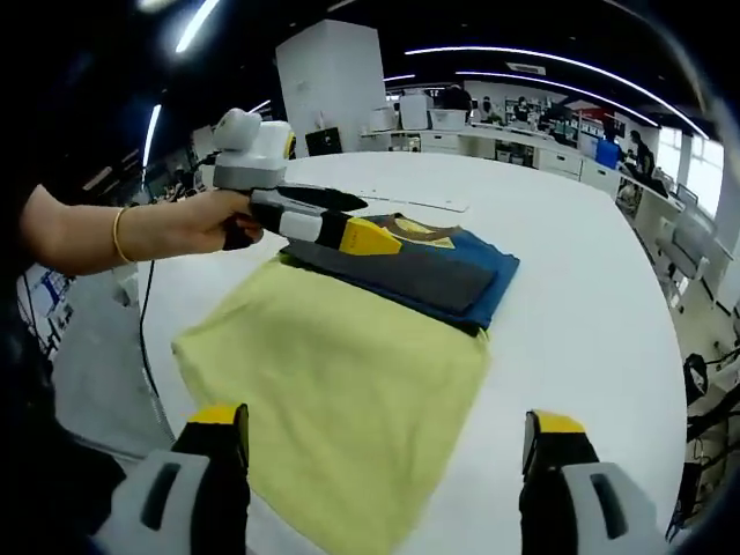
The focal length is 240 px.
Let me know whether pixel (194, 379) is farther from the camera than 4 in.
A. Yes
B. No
A

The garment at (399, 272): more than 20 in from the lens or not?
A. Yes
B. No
B

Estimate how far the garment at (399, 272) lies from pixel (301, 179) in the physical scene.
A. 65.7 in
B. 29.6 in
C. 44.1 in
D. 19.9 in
B

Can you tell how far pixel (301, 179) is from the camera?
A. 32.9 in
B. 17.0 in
A

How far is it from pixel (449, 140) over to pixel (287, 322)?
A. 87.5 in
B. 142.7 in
A

